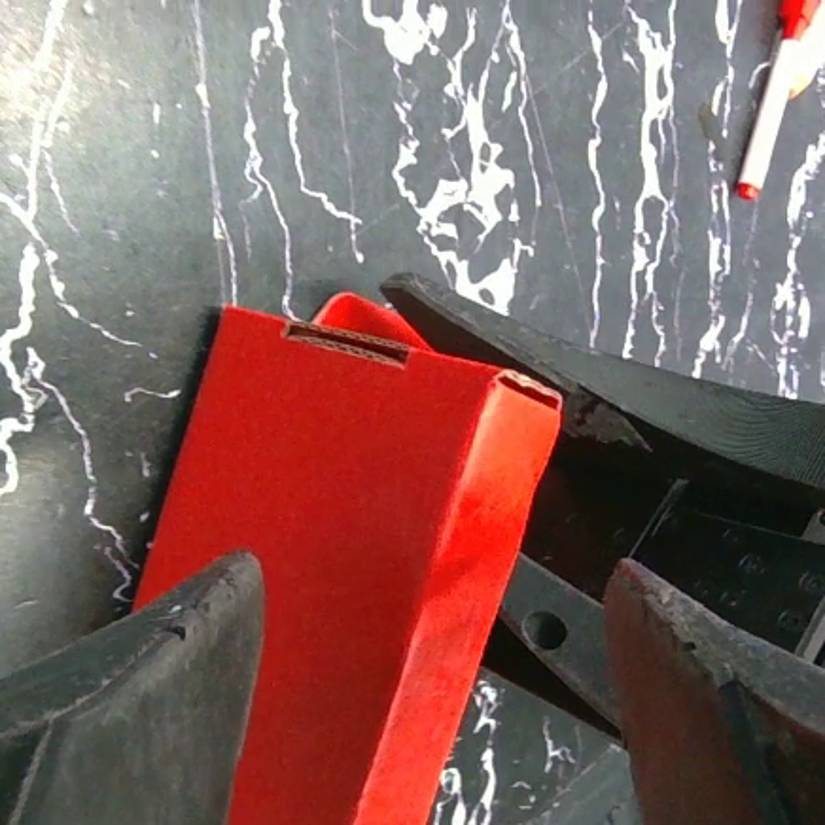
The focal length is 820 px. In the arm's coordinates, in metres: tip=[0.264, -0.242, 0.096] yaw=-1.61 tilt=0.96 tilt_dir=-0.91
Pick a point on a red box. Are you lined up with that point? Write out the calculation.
Red box: at (366, 453)
Spot straight below the gripper: (189, 463)
Offset right in the image: about 0.003 m
Offset up in the image: about 0.015 m
Image right, in the arm's axes = (cos(yaw), sin(yaw)) = (cos(-1.61), sin(-1.61)) = (-0.039, -0.999)
Image up, in the arm's axes = (-sin(yaw), cos(yaw)) = (0.999, -0.039)
Move = offset right * image right + offset up * image up = 0.003 * (-0.039, -0.999) + 0.015 * (0.999, -0.039) = (0.015, -0.004) m
Goal = tip + move = (0.264, -0.242) + (0.015, -0.004) = (0.279, -0.246) m
Length of the move = sqrt(0.015^2 + (-0.004)^2) = 0.016 m
Lined up (within 0.02 m)? 0.016 < 0.02, so yes
